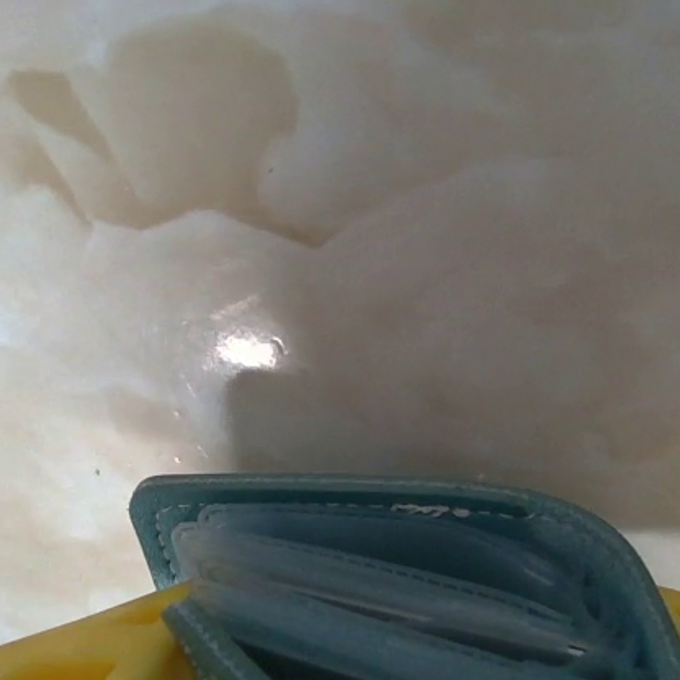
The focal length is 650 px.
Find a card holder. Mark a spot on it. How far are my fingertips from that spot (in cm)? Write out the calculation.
Where the fingertips would meet: at (424, 616), depth ~ 9.3 cm
Card holder: at (366, 615), depth ~ 7.7 cm
Forward = object depth - fingertip depth = 7.7 - 9.3 = -1.6 cm
Right of the fingertips ~ -0.7 cm
Down from the fingertips ~ -0.6 cm
Straight-line distance = sqrt(forward**2 + right**2 + down**2) = sqrt((-1.6)**2 + (-0.7)**2 + (-0.6)**2) = 1.8 cm
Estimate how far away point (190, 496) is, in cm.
9.4
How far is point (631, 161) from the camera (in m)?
0.08
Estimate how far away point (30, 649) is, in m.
0.07
